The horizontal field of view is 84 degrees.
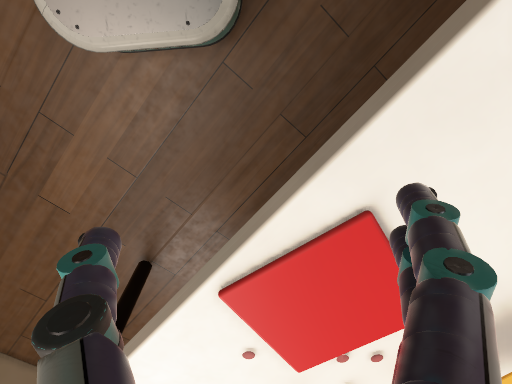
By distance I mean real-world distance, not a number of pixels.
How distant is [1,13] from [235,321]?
3.471 ft

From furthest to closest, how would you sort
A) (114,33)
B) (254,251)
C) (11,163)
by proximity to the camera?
(11,163)
(114,33)
(254,251)

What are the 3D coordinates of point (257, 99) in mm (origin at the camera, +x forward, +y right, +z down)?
(913, 5, -298)

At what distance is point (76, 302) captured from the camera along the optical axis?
0.076 metres

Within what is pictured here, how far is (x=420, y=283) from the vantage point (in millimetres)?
67

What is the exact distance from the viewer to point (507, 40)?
206 millimetres

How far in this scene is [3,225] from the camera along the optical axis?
1.104m

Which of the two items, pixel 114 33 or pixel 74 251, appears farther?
pixel 114 33

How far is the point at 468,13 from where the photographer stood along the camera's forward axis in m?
0.210

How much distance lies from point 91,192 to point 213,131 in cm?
51.7

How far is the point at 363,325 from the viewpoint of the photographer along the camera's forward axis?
1.063 feet

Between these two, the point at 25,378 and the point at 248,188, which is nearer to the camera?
the point at 248,188

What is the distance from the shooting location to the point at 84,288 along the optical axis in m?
0.082

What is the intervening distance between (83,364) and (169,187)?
3.367 feet

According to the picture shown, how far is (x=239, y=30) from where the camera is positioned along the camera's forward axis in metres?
0.826

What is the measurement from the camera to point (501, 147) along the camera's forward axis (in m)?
0.242

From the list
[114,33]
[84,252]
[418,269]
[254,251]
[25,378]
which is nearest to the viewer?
[418,269]

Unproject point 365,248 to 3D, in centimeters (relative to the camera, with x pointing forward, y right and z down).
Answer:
(27.5, 10.6, 5.5)

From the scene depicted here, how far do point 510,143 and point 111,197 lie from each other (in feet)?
3.661

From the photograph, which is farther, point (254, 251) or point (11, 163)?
point (11, 163)

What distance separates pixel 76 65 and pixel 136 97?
188 mm

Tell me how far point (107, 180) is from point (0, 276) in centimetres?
71.5

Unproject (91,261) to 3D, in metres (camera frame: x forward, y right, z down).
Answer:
(0.094, -0.055, 0.023)
